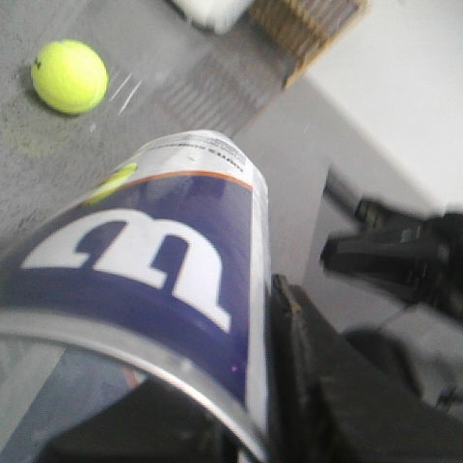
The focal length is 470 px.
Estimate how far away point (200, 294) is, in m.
0.086
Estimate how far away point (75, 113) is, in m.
0.437
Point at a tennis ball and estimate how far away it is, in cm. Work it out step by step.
Position in the image: (68, 71)
Opposite edges: (44, 101), (93, 52)
Apparent span = √((93 − 44)² + (101 − 52)²) = 69 px
True span ≈ 6.1 cm
Distance from the camera = focal length × true span / apparent span = 470 × 6.1 / 69 = 41.6 cm
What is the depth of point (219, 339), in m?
0.079
